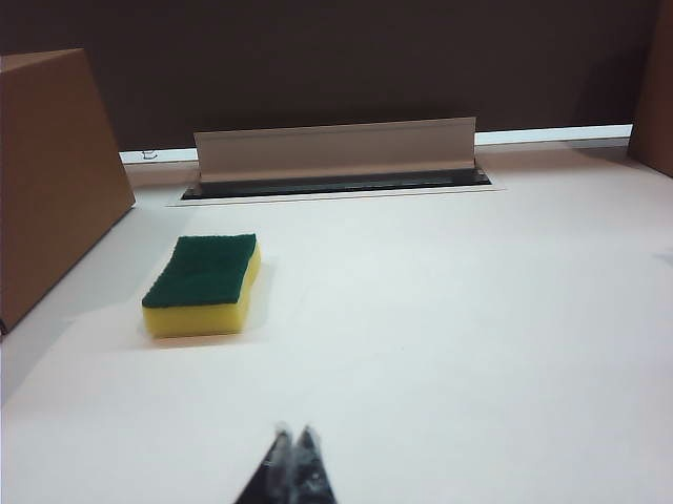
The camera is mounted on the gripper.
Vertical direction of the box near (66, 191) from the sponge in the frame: up
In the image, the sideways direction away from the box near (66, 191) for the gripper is right.
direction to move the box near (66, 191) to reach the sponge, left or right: right
